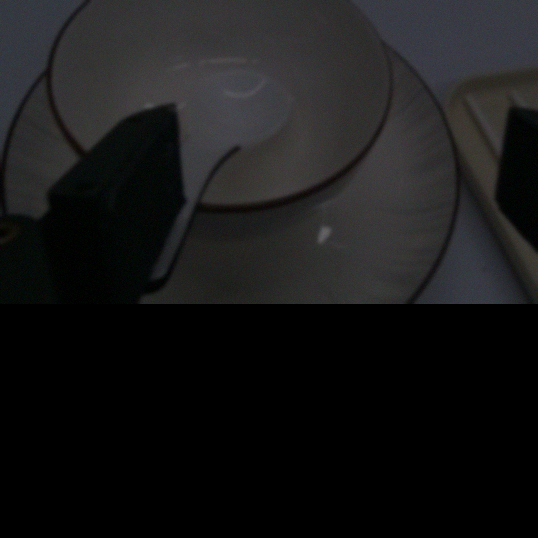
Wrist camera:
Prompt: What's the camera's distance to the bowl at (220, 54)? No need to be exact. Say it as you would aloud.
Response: nineteen centimetres

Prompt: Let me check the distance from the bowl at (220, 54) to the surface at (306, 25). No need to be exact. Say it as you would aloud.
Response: four centimetres

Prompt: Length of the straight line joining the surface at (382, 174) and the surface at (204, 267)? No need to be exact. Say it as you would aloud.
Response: nine centimetres

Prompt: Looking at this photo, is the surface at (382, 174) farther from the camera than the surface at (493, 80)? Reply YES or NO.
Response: NO

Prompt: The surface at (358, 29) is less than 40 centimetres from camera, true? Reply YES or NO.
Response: YES

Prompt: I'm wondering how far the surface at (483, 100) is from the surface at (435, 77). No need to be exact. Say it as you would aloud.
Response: three centimetres

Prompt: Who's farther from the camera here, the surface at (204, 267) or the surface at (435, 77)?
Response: the surface at (435, 77)

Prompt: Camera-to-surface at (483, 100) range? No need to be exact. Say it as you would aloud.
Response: twenty-four centimetres

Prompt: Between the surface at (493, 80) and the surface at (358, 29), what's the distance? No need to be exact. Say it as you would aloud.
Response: eleven centimetres

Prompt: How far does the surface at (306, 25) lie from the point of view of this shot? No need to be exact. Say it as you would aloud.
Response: eighteen centimetres

